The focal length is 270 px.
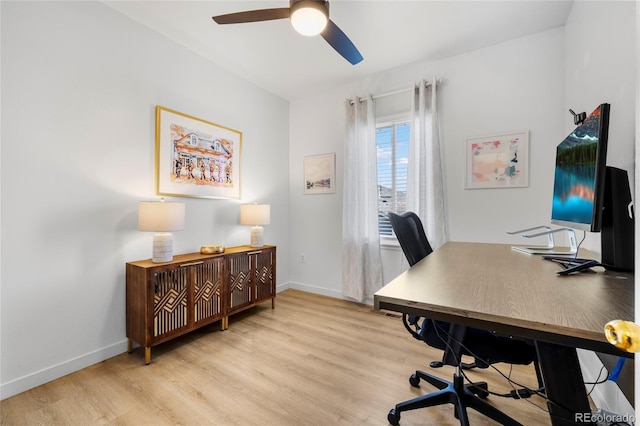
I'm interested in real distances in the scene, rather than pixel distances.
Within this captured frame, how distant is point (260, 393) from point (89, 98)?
235 cm

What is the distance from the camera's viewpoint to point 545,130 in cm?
237

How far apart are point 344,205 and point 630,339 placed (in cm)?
284

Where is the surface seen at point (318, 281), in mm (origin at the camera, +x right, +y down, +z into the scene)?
(-20, 909, 3584)

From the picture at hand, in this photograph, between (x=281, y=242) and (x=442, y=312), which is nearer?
(x=442, y=312)

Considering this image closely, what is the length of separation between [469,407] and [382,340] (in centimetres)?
89

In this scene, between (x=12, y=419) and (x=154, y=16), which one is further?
(x=154, y=16)

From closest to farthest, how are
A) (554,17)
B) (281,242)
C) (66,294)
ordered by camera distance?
1. (66,294)
2. (554,17)
3. (281,242)

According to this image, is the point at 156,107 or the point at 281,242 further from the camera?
the point at 281,242

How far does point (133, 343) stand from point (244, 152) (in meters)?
2.11

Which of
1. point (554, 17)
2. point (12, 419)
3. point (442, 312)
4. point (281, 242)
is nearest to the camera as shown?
point (442, 312)

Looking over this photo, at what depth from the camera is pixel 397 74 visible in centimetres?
303

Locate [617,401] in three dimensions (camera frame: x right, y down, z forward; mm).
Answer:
(1382, 875, 1254)

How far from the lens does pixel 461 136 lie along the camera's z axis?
8.86 ft

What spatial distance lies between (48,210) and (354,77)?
306 cm

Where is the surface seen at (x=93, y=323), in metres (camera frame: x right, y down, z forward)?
(-1.66, 0.81, 1.97)

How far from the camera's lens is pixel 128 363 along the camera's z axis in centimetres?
196

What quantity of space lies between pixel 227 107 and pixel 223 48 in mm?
575

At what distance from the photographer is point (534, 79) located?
241cm

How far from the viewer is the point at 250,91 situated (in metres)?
3.27

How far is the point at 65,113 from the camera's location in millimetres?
1845

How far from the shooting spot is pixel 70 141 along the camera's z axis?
6.11ft

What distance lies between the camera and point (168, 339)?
208 centimetres
